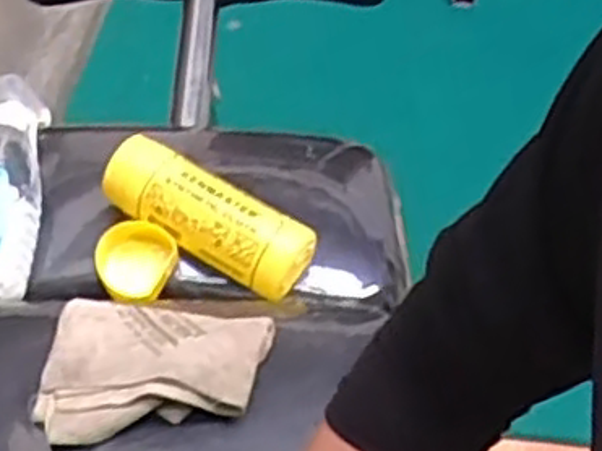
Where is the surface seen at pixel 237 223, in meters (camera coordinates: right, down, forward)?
(-0.051, -0.002, 0.817)

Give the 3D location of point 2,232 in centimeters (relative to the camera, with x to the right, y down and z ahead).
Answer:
(-24.8, 0.6, 83.6)

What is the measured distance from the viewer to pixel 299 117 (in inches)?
80.42

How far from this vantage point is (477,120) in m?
2.165

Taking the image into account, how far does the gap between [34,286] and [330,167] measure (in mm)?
346

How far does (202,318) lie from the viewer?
741mm

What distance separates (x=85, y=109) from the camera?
6.634 feet

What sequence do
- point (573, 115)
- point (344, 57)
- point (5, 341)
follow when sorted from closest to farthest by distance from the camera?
point (573, 115) < point (5, 341) < point (344, 57)

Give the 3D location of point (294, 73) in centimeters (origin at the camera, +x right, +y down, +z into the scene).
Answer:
(-1.3, -30.0, 203.0)

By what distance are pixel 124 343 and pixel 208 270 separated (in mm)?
151

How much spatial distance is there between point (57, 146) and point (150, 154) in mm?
173

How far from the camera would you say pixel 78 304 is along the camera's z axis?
0.763m

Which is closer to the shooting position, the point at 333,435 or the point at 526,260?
the point at 526,260

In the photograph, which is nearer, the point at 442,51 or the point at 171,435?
the point at 171,435

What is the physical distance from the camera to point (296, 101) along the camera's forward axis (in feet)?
6.720

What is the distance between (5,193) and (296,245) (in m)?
0.251

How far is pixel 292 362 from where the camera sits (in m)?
0.777

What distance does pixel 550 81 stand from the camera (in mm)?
2226

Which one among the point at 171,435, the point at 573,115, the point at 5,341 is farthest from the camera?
the point at 5,341

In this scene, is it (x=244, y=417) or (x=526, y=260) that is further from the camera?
(x=244, y=417)

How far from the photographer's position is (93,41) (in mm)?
1916

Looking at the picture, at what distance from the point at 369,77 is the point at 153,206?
4.207 ft

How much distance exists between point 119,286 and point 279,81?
1.246m
